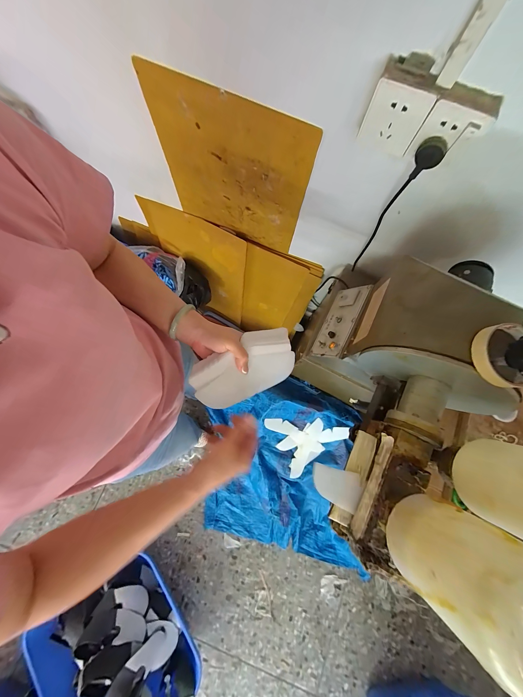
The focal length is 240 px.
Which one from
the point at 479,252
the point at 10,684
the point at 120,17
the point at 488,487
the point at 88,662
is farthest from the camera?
the point at 10,684

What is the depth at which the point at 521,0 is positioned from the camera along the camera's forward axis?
274mm

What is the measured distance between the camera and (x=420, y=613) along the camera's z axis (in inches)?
44.42

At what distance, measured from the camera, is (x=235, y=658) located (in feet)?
3.550

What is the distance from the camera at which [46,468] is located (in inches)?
7.31

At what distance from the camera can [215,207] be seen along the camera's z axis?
0.770 m

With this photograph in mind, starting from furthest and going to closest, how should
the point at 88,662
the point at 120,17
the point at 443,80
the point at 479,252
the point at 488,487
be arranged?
the point at 88,662 > the point at 479,252 > the point at 120,17 > the point at 443,80 > the point at 488,487

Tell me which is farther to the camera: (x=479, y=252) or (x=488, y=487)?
(x=479, y=252)

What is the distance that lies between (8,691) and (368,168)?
2171 mm

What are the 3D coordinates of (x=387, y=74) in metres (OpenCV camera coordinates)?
(0.177, -0.383, 0.340)

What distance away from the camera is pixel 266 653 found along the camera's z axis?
1.082 meters

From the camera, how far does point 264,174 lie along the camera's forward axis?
0.594m

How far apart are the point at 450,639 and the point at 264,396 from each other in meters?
1.388

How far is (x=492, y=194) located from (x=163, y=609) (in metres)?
1.723

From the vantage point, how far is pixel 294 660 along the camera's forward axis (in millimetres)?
1080

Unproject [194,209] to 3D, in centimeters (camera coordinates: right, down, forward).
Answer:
(-23.0, -47.2, 82.6)

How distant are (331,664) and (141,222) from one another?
208.6 centimetres

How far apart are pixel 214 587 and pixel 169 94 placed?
1.771m

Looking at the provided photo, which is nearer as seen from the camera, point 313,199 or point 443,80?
point 443,80

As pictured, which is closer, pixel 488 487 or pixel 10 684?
pixel 488 487

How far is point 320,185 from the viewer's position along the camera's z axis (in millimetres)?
615

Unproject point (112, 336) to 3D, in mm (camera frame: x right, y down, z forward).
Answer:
(-147, -12, 240)

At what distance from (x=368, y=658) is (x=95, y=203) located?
6.100 ft
